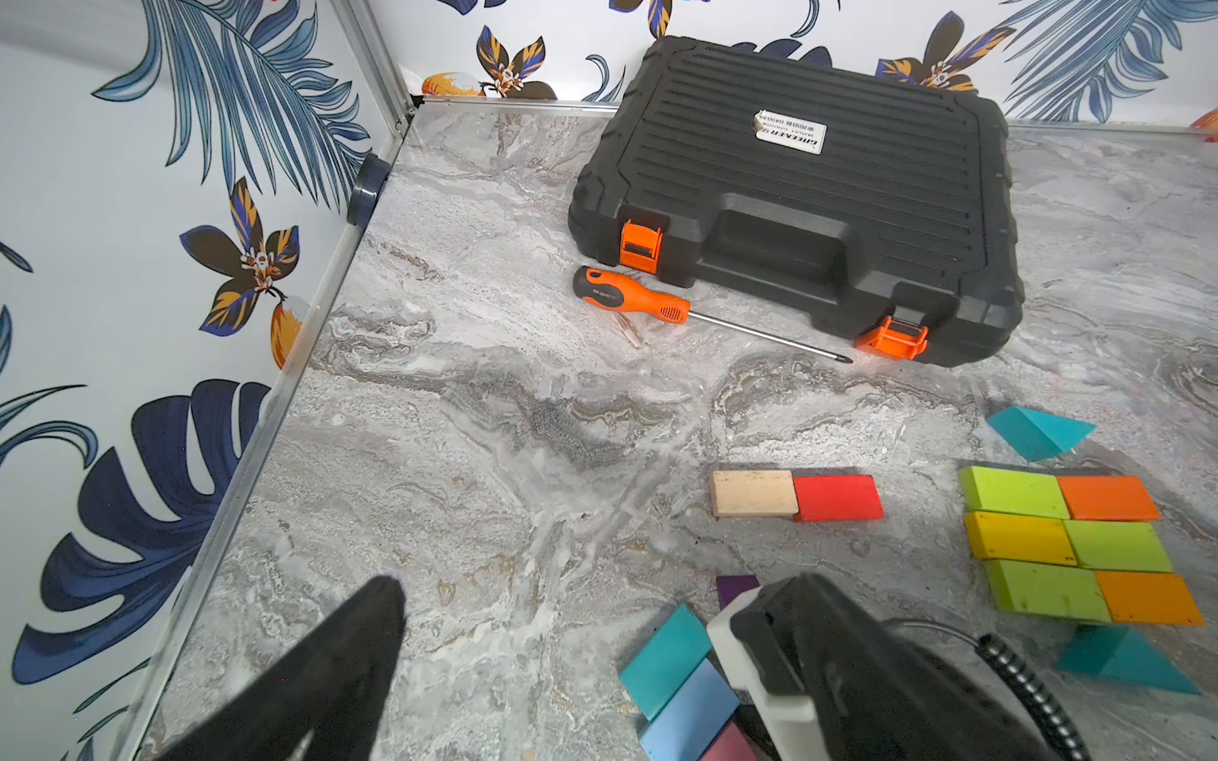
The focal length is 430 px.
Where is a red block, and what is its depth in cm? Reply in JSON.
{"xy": [835, 498], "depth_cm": 31.4}
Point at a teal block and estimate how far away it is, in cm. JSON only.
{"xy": [666, 661], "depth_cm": 27.5}
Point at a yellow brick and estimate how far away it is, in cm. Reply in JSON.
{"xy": [1004, 537], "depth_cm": 30.1}
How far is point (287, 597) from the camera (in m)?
0.306
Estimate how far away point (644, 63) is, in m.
0.469
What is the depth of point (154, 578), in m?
0.320
